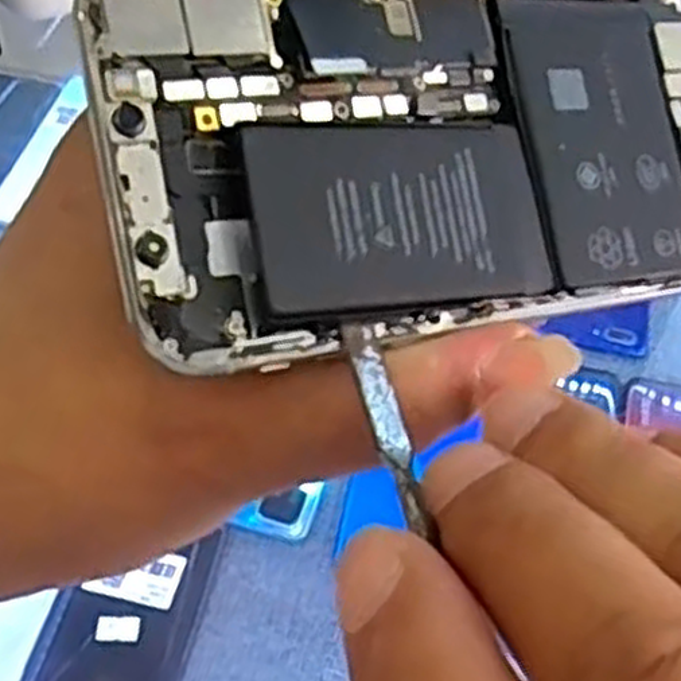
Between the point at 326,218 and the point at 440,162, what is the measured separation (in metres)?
0.028

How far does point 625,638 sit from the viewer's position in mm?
116

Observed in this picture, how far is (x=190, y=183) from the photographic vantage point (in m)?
0.166

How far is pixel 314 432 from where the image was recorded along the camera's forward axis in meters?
0.171

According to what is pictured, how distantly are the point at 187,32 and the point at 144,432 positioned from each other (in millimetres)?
68

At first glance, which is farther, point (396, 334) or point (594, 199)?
point (594, 199)

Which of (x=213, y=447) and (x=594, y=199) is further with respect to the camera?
(x=594, y=199)

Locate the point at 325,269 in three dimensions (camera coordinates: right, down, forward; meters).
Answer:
(-0.003, -0.012, 0.167)

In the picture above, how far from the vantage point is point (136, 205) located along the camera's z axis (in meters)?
0.160

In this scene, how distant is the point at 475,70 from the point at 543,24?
1.9 centimetres

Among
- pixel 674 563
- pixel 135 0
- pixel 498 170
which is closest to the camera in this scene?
pixel 674 563

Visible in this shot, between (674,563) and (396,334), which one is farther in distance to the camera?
(396,334)

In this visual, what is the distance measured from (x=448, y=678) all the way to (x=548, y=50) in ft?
0.414

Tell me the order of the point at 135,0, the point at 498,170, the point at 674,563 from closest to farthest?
the point at 674,563 → the point at 135,0 → the point at 498,170

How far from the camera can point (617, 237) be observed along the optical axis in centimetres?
19.5

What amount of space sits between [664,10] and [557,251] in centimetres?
6.6

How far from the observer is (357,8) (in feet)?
0.599

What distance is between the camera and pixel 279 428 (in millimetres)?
171

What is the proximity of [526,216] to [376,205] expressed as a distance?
32mm

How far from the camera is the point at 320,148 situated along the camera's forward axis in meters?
0.171

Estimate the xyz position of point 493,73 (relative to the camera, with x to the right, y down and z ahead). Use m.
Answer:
(0.030, -0.052, 0.193)

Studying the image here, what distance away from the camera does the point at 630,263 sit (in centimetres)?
19.5

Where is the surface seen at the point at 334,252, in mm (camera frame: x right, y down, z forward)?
(-1, -15, 168)
